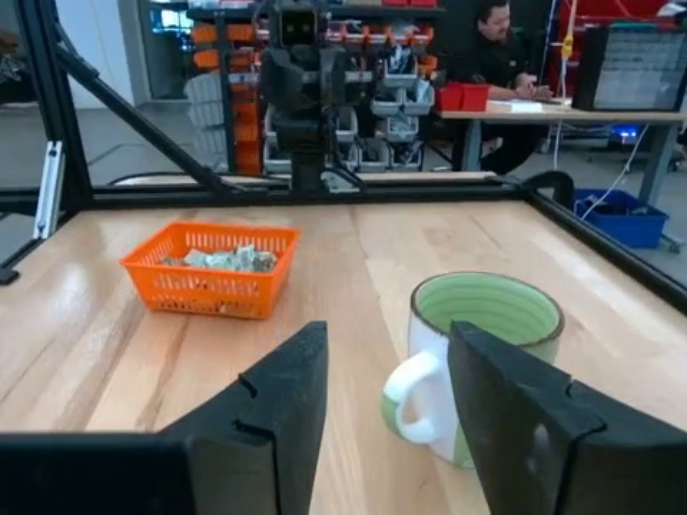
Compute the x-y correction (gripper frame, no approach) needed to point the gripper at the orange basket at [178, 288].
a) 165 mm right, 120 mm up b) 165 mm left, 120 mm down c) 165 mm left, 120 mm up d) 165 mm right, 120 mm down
b
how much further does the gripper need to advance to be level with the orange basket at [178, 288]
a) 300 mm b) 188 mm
a
